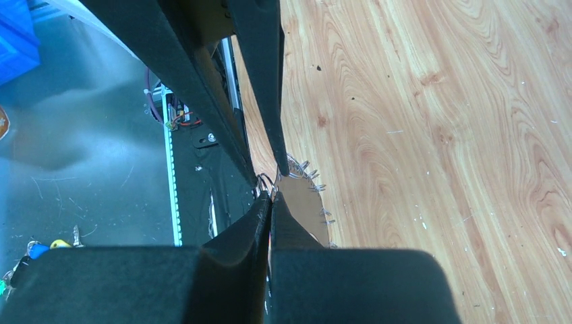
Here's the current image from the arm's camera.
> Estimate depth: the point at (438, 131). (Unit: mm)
400 millimetres
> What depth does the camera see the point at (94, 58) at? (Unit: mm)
536 millimetres
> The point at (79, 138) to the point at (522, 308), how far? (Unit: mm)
683 millimetres
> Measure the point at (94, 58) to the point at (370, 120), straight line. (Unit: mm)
509 millimetres
